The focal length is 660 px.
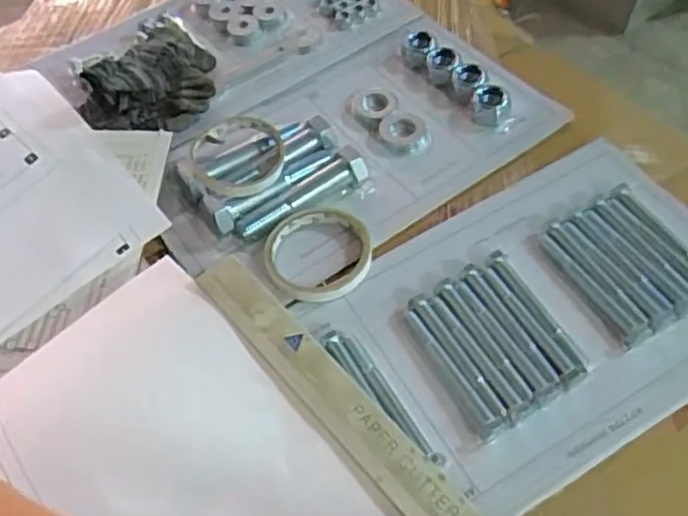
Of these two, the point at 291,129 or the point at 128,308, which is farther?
the point at 291,129

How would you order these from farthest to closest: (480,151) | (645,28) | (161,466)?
(645,28), (480,151), (161,466)

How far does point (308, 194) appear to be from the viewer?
586mm

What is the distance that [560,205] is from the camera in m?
0.57

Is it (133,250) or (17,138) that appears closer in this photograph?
(133,250)

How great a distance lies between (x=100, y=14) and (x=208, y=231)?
0.38 meters

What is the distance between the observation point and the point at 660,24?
1.64 metres

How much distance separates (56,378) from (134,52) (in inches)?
12.48

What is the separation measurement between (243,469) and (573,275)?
0.29 m

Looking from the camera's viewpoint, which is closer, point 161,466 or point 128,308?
point 161,466

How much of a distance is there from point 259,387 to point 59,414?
13.8 centimetres

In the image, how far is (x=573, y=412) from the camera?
46.0cm

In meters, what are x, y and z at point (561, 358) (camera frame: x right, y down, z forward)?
(0.157, 0.073, 0.477)

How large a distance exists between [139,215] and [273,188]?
11.8 cm

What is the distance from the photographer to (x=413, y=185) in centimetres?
59.8

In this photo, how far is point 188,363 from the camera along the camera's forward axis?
463 millimetres

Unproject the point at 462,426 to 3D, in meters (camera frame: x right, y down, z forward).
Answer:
(0.083, 0.118, 0.464)

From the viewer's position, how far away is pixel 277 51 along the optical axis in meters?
0.71

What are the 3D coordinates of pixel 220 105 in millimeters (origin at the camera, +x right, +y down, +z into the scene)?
(-125, -154, 668)

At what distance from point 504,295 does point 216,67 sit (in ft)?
1.31

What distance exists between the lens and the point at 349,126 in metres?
0.65

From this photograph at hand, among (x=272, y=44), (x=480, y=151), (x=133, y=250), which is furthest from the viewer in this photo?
(x=272, y=44)

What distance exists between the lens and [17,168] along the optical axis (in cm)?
60.2
